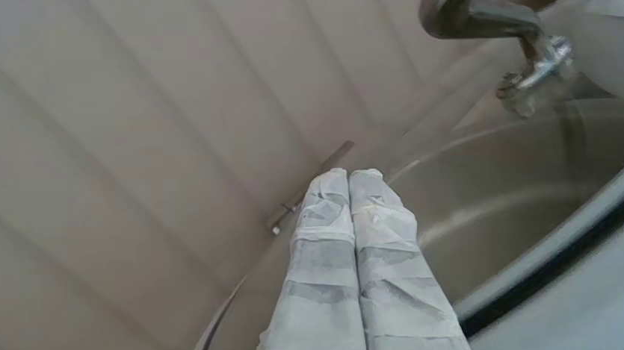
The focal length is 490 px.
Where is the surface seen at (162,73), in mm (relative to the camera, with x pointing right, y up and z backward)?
(-123, 83, -404)

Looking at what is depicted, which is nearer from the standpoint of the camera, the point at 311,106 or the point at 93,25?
the point at 93,25

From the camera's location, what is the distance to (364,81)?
1.680ft

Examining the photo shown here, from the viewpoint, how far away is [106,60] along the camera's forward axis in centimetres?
37.7

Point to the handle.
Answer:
(471, 11)

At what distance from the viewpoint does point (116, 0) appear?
37.3cm

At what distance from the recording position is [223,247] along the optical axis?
1.502 feet

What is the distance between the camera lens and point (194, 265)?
1.461 feet

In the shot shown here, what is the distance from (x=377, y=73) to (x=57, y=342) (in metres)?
0.396

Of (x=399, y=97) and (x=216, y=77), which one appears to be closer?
(x=216, y=77)

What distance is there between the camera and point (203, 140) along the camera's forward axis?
1.418ft

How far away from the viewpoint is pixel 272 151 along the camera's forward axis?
469mm

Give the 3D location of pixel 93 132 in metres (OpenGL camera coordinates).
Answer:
(-0.172, 0.033, -0.382)

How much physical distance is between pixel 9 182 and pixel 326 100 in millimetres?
286

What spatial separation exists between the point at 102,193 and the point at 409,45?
34.7 centimetres

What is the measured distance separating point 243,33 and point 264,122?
8.1 centimetres

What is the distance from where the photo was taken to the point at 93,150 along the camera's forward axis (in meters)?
0.385
